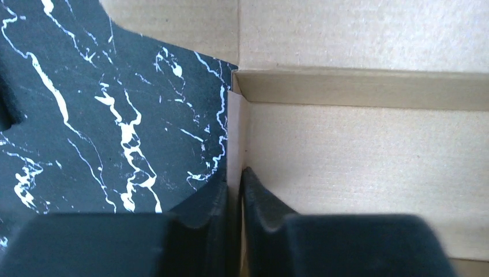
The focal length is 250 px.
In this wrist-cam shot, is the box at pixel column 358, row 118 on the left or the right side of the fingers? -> right
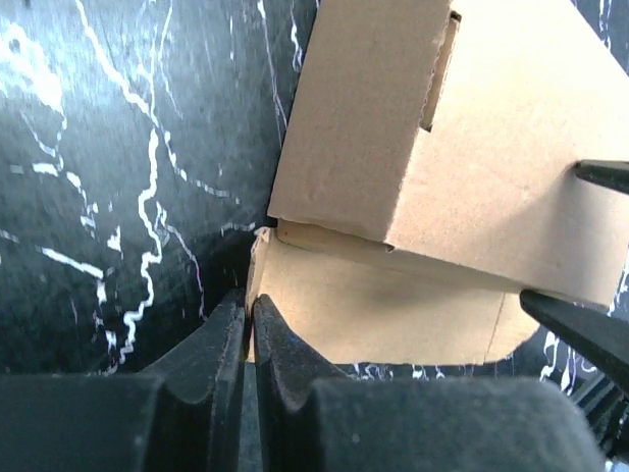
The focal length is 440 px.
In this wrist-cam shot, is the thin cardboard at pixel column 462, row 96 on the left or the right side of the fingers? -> right
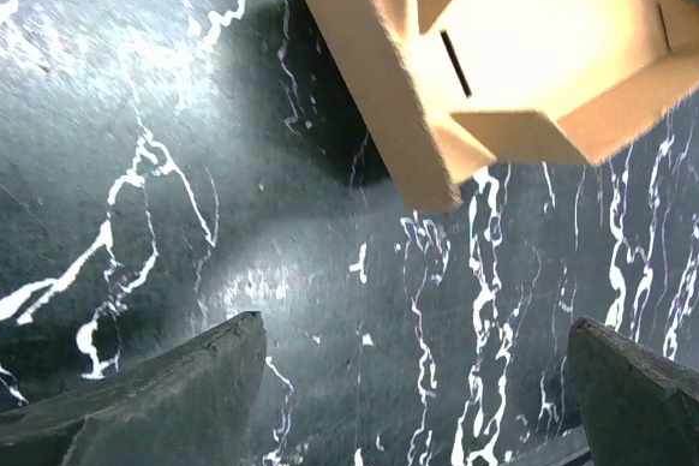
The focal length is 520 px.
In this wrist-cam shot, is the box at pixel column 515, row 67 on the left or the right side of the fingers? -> right
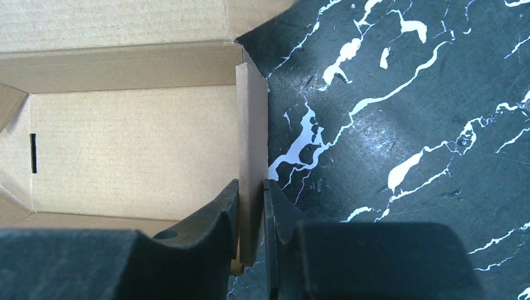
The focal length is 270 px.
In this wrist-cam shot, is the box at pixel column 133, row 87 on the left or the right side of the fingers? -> left
